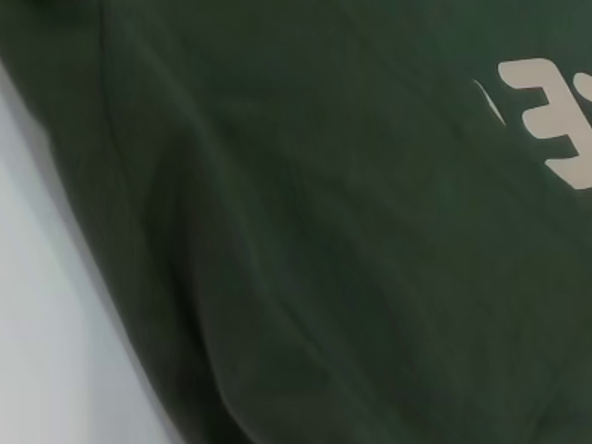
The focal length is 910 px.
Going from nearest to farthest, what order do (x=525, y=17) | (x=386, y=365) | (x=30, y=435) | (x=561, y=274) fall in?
1. (x=30, y=435)
2. (x=386, y=365)
3. (x=561, y=274)
4. (x=525, y=17)

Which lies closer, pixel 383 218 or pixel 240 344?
pixel 240 344

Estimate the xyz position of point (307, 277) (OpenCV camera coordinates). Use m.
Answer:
(0.003, 0.015, 0.240)

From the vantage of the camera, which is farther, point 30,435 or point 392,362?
point 392,362

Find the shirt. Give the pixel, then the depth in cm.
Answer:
(333, 191), 26.0 cm

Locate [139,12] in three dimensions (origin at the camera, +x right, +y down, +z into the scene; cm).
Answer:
(-4.3, -5.8, 24.9)

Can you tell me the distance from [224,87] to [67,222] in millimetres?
62

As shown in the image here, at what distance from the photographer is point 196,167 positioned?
0.752 feet

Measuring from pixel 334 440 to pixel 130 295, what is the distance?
60 mm

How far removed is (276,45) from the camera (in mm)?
276

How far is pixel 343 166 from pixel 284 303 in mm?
54

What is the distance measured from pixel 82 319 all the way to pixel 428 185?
11.7 centimetres

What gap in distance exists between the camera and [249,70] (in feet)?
0.873

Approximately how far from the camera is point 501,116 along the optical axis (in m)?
0.314

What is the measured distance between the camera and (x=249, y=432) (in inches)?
8.69

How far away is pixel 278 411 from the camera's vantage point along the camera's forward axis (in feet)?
0.717

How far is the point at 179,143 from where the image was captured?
0.756ft

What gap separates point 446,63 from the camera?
313mm
